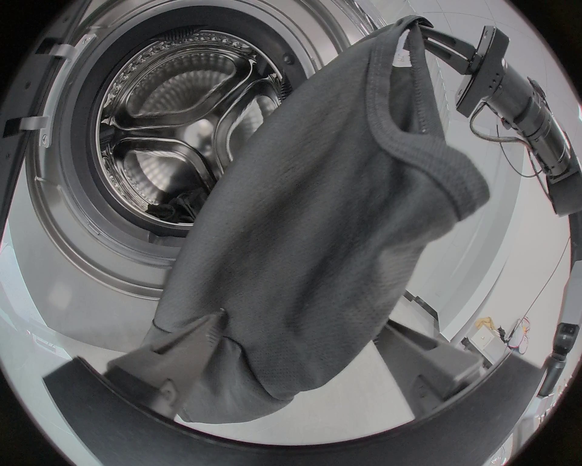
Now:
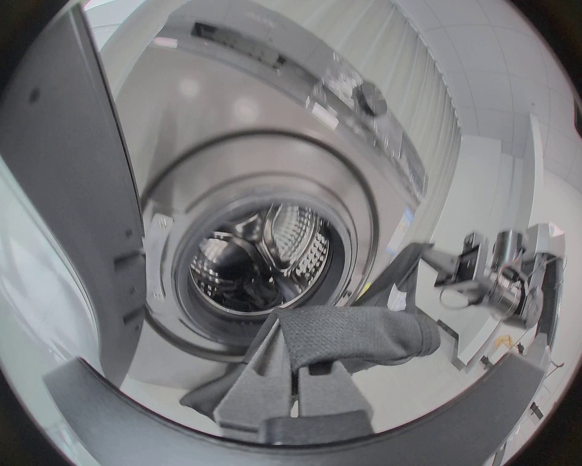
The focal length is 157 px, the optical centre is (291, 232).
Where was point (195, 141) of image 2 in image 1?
out of view
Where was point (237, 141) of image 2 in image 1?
out of view
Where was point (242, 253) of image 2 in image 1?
[189, 171]
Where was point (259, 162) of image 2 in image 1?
out of view
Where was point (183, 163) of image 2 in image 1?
out of view
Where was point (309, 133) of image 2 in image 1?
out of view
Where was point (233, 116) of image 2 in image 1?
out of view
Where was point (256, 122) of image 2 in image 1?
out of view
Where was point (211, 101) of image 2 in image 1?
out of view
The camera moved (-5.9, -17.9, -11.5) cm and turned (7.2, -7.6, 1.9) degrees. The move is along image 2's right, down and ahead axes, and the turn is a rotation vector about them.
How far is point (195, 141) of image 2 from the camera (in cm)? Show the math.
Match in image 1: out of view, so can't triangulate
Depth ≈ 13.2 cm
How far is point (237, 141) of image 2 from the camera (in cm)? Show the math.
Match in image 1: out of view, so can't triangulate
Depth ≈ 15.6 cm
